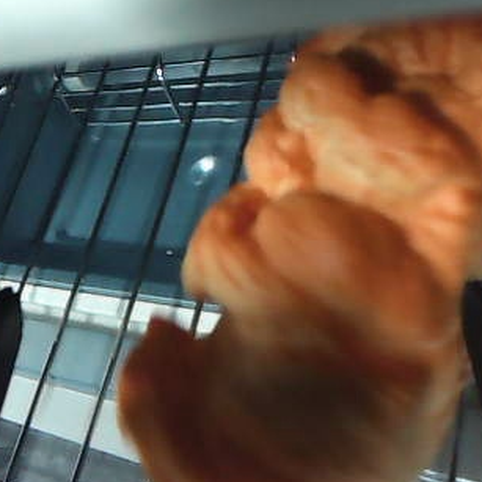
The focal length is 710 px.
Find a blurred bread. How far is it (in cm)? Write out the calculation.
Pixel: (357, 266)
Edge pixels: (222, 197), (460, 321)
Apparent span = √((460 − 222)² + (321 − 197)²) = 268 px
Physical span ≈ 4.8 cm
Depth = focal length × physical span / apparent span = 710 × 4.8 / 268 = 12.7 cm
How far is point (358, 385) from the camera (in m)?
0.120
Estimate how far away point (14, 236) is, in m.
0.313
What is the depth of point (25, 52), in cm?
7.0
